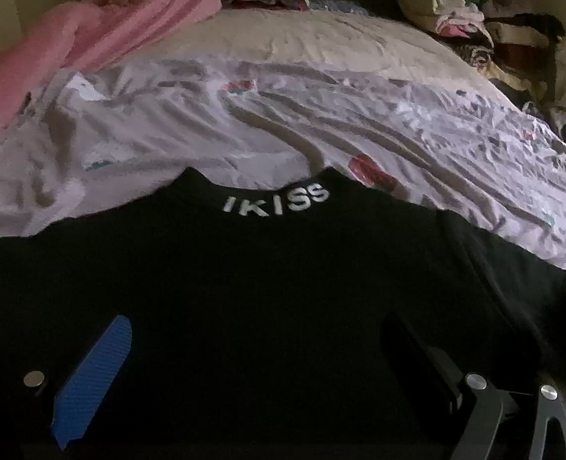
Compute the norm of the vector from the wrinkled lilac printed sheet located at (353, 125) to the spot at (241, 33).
66.4 cm

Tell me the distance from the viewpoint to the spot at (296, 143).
33.1 cm

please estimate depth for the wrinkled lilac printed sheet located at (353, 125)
37.4 cm

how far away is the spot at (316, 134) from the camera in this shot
35.3 cm

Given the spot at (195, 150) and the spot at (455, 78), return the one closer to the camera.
the spot at (195, 150)

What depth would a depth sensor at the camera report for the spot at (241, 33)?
79.4 cm

